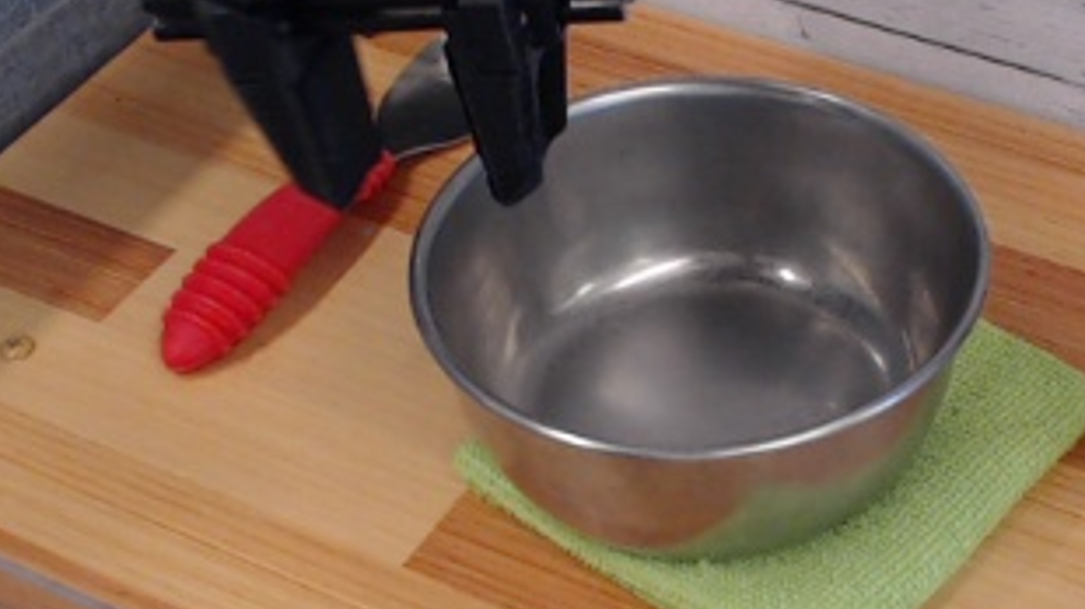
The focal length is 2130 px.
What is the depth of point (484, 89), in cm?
41.1
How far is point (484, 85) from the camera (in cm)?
41.1
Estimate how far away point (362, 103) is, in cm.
45.3
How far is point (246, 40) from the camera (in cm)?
41.6
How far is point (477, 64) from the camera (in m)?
0.408
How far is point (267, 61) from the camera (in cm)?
41.8
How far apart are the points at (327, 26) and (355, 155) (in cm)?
3.6
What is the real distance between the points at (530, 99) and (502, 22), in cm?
1.9
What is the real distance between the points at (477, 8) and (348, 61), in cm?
5.8
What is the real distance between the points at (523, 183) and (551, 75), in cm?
2.5
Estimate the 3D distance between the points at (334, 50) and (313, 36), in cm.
0.9
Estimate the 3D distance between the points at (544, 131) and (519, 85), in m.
0.031
